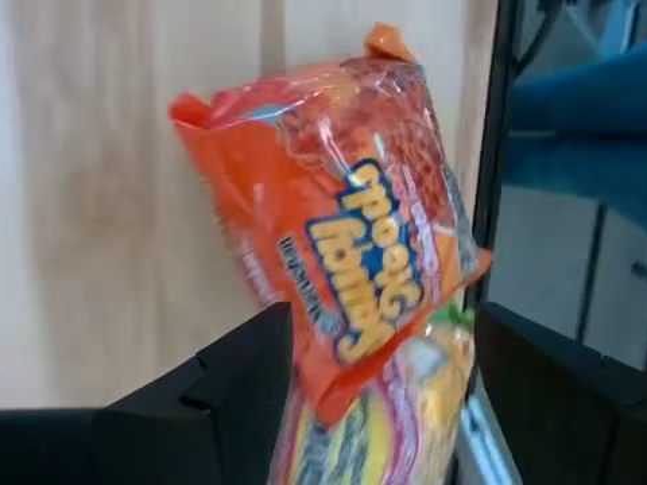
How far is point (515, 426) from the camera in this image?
8.4 cm

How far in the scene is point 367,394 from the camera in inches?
8.32

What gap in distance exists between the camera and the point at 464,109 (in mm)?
252

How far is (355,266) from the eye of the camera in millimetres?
182

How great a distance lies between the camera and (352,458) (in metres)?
0.217

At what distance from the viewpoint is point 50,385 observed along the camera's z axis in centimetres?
18.3

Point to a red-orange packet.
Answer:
[340, 231]

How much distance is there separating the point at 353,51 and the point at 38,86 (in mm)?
134

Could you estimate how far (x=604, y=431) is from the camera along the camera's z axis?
59 mm

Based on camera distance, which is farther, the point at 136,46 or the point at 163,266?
the point at 163,266

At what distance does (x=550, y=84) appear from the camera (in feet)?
2.544

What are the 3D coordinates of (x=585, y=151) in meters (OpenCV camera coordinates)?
(0.447, -0.155, 0.720)

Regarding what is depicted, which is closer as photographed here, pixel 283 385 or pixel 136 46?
pixel 283 385

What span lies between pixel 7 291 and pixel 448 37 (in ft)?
0.784

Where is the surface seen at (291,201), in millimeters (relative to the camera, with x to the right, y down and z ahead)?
(-12, -15, 166)

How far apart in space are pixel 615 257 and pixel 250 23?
6.285 feet

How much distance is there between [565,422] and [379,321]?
4.94 inches

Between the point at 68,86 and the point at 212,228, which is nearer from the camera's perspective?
the point at 68,86
